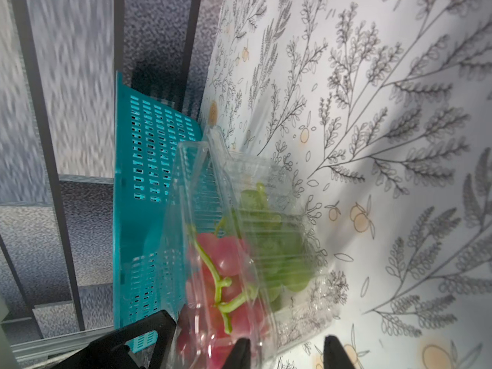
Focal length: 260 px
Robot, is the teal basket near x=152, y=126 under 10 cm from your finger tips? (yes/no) no
